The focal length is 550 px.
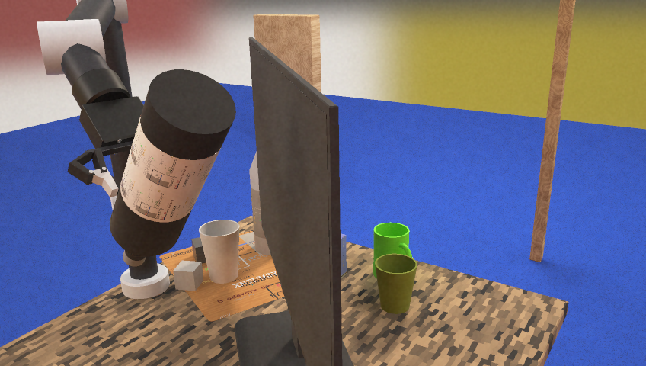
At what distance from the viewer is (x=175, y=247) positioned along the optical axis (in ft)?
9.288

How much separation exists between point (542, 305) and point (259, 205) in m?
0.587

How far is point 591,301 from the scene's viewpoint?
2.276m

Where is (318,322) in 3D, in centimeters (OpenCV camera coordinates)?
(-0.5, 15.3, 60.6)

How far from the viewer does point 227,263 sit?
42.93 inches

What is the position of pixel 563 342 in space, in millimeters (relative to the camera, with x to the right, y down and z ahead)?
(879, 584, 2029)

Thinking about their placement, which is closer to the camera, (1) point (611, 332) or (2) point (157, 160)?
(2) point (157, 160)

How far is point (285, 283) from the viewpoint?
85.2 cm

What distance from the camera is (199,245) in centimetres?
118.1

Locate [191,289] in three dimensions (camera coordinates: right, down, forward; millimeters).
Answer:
(-257, 208, 1084)

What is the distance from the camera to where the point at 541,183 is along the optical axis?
2.476m

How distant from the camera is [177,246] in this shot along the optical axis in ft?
9.313

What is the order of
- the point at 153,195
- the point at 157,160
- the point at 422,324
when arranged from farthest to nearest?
1. the point at 422,324
2. the point at 153,195
3. the point at 157,160

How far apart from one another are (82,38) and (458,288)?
0.777m

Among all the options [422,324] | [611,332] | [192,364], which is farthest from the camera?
[611,332]

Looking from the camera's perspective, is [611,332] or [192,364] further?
[611,332]

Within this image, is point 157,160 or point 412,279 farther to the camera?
point 412,279

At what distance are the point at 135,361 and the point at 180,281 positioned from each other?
0.716 feet

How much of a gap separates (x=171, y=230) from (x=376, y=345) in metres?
0.422

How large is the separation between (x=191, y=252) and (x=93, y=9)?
0.589 m

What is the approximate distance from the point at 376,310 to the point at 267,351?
0.731ft

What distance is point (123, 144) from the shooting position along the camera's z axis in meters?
0.672

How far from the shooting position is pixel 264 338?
918 millimetres
